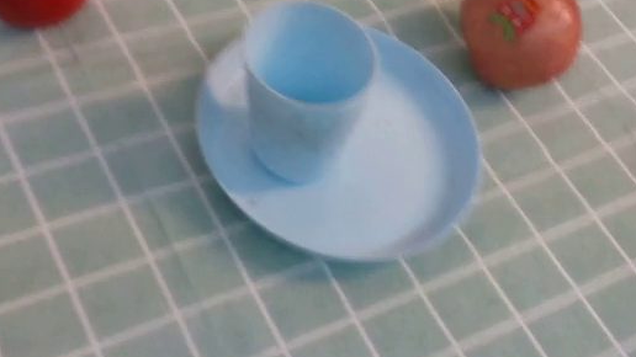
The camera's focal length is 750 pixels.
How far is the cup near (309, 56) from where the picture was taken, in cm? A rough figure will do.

45 centimetres

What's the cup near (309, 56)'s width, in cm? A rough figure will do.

7 centimetres

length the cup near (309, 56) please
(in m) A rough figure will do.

0.10 metres

